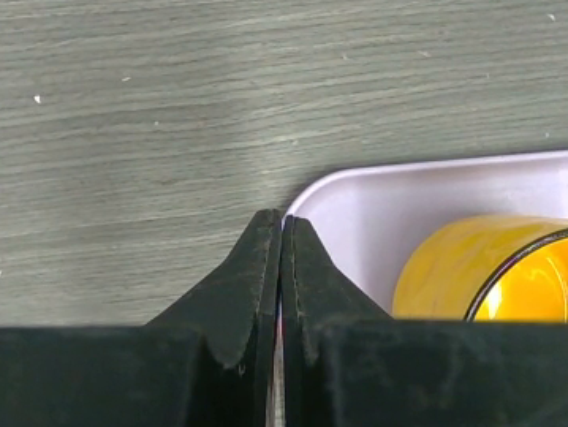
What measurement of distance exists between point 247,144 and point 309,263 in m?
0.155

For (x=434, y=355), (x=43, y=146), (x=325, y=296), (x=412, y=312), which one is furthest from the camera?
(x=43, y=146)

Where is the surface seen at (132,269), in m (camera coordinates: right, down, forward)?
(-0.062, 0.023, 0.257)

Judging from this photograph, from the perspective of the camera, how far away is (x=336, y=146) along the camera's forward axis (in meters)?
0.262

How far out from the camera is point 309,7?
25.7 cm

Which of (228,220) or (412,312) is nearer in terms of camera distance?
(412,312)

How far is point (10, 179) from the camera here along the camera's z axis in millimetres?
250

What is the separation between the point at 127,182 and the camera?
0.836 ft

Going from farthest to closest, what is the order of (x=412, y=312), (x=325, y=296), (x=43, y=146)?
(x=43, y=146)
(x=412, y=312)
(x=325, y=296)

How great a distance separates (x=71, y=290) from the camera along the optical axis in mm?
256

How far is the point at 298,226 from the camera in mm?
133

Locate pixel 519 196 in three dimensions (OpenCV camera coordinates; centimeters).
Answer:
(10.2, -0.7, 26.8)

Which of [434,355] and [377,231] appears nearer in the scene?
[434,355]

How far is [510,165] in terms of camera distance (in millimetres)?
264

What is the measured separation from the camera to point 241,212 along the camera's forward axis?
260mm

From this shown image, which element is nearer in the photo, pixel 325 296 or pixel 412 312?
pixel 325 296

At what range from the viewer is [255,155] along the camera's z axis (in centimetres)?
25.9

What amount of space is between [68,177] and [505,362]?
0.241m

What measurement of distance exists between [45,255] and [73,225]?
0.017 m

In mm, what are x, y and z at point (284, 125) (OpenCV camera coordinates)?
(0, -37, 259)

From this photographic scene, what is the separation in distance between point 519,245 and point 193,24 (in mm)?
155

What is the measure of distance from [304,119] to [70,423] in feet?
0.769

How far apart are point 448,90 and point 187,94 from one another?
0.368 feet
